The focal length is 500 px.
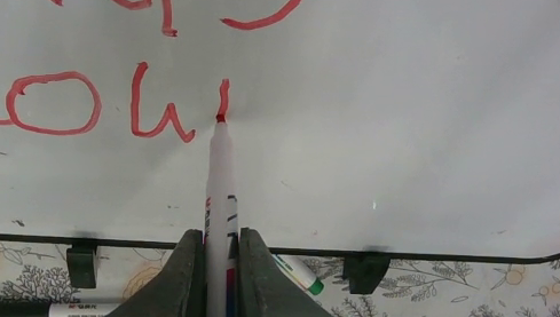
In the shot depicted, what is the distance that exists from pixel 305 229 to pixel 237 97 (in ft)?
0.311

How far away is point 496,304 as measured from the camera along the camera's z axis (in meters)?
0.316

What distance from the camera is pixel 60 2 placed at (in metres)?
0.143

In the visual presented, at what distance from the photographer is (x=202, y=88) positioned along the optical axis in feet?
0.569

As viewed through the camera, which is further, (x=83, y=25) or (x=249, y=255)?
(x=83, y=25)

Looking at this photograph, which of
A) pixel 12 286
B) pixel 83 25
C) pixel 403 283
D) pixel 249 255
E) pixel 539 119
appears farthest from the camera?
pixel 403 283

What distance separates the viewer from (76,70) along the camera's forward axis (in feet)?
0.532

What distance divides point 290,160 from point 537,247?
15.7cm

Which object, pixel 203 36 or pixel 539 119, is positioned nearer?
pixel 203 36

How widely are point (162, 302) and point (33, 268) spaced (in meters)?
0.209

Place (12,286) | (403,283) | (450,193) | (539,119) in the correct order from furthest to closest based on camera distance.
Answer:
(403,283)
(12,286)
(450,193)
(539,119)

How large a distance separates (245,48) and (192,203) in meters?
0.089

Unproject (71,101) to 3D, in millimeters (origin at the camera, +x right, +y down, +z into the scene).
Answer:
(-75, -21, 172)

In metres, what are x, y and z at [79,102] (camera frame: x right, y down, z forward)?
(-0.072, -0.020, 0.173)

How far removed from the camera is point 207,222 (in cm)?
14.3

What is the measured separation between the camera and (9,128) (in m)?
0.180

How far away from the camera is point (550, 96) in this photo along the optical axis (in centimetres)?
19.1

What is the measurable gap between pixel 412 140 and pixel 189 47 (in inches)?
3.79

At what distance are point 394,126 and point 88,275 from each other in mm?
163

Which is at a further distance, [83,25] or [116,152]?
[116,152]

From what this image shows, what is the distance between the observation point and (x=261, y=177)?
0.215 m

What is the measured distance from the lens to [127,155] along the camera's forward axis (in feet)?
0.645

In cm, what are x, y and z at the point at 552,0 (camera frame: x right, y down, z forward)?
(8.1, -4.7, 16.0)
